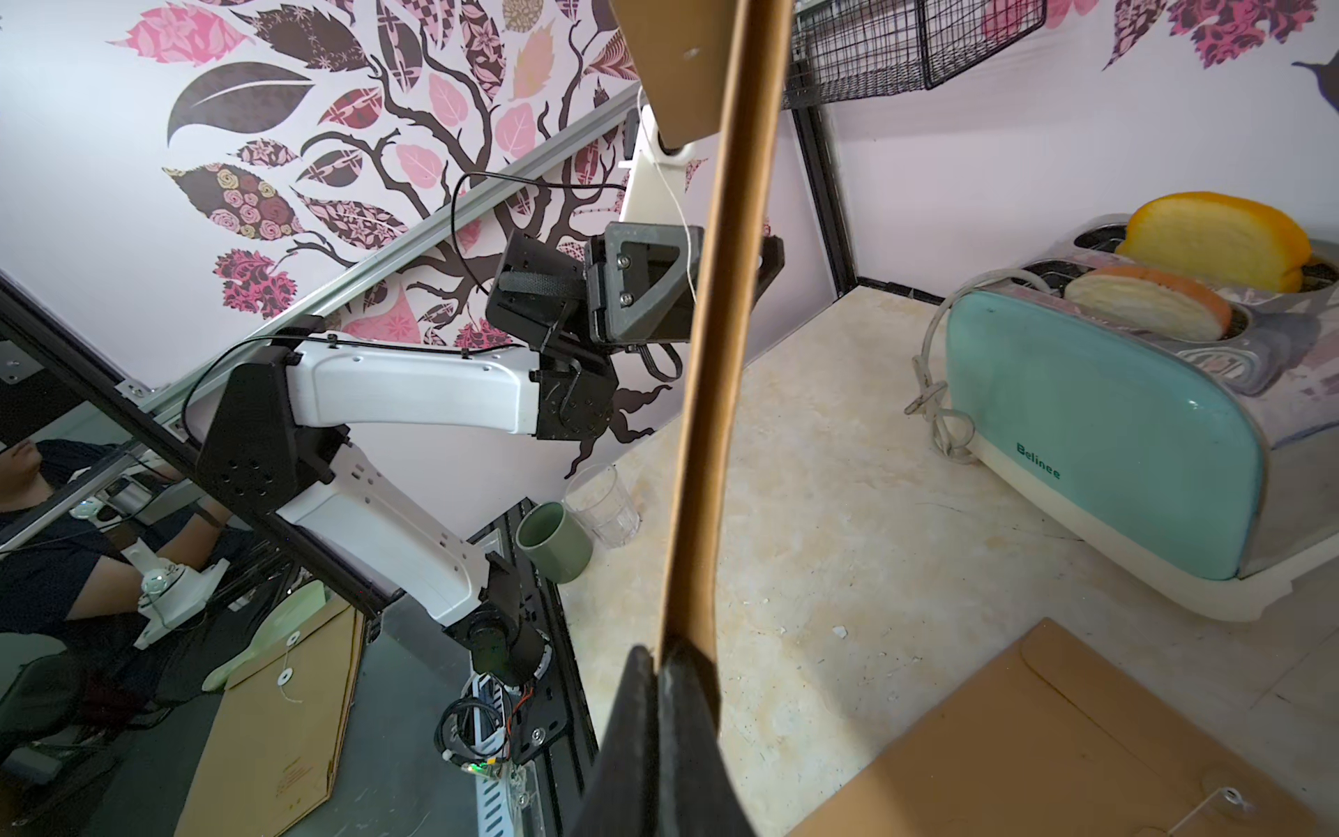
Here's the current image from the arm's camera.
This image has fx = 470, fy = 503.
Held up as a printed transparency and seen from its printed side, which side of the green cup would the toaster be on, right or left?
[A] left [B] right
[B]
Trimming the picture from its right side, which would disappear sooner: the green cup or the toaster?
[A] the toaster [B] the green cup
[A]
With a depth crop keeping only points closer than some threshold, which of the green cup or the toaster could be kept while the other is removed?
[A] the toaster [B] the green cup
[A]
